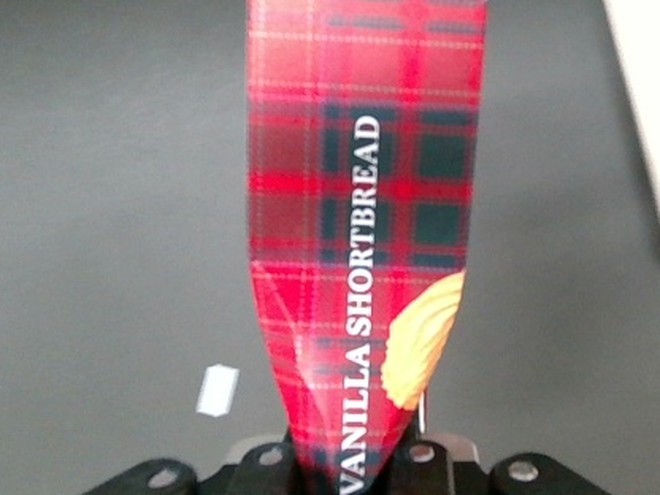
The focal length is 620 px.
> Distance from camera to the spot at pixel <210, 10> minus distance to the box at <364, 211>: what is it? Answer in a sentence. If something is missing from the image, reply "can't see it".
My estimate is 32.2cm.
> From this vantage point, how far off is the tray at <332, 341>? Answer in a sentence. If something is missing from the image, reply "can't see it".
can't see it
